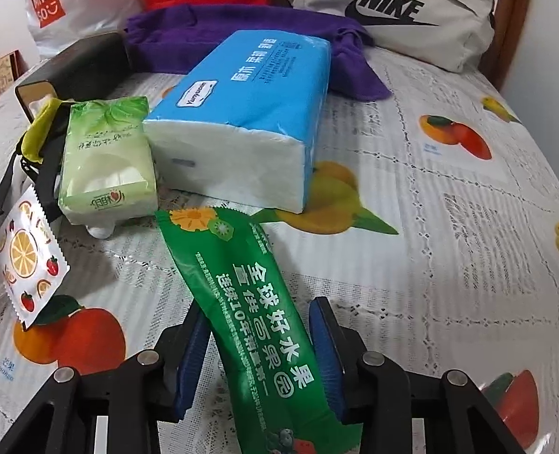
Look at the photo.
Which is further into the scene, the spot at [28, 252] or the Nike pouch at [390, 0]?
the Nike pouch at [390, 0]

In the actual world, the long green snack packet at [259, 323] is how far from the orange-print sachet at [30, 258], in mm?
133 mm

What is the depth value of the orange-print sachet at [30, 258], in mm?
115 mm

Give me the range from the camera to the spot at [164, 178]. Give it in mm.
168 mm

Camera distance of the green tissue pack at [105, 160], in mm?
124 mm

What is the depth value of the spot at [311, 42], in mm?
192 mm

